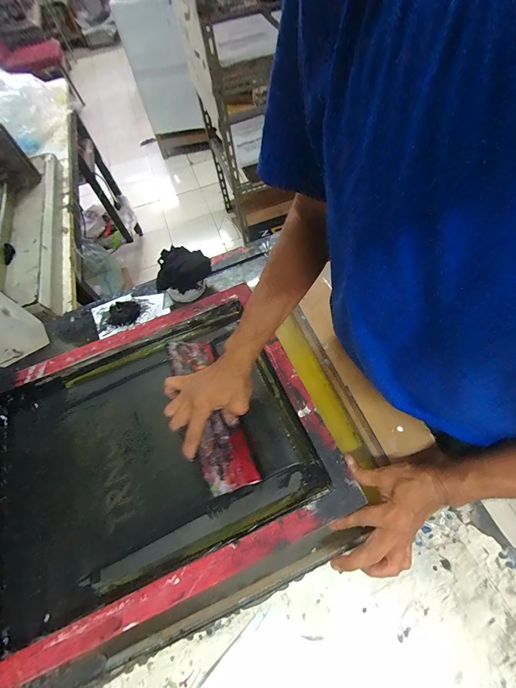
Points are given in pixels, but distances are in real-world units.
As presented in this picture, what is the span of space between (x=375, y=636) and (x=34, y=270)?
90.3cm

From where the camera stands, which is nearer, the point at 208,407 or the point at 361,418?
the point at 208,407

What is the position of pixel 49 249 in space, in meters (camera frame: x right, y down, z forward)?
(-0.523, -0.238, 0.734)

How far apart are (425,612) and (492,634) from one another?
0.234 ft

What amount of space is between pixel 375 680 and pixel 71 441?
507 millimetres

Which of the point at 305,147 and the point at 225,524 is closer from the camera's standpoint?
the point at 305,147

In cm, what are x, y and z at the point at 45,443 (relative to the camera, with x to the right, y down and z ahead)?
(-34.0, 15.9, 46.7)

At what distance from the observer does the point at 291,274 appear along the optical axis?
0.41m

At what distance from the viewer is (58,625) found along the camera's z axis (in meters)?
0.36

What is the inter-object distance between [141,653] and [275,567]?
0.604ft

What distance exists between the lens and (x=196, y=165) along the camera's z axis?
6.715 ft

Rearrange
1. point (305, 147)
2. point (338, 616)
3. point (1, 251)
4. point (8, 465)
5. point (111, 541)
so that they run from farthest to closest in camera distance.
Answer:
point (1, 251) → point (8, 465) → point (111, 541) → point (338, 616) → point (305, 147)

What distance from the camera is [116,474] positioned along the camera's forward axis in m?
0.44

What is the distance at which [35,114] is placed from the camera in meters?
0.96

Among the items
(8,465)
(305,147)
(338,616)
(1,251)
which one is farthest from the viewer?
(1,251)

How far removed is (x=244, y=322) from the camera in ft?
1.36

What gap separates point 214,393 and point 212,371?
0.04 m

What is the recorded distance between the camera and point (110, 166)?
212.9cm

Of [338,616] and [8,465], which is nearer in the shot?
[338,616]

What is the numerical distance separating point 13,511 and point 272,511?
0.36 meters

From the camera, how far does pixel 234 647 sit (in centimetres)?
34.6

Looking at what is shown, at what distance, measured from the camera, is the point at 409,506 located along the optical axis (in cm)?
34.9

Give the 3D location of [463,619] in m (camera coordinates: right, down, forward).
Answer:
(0.242, 0.325, 0.345)
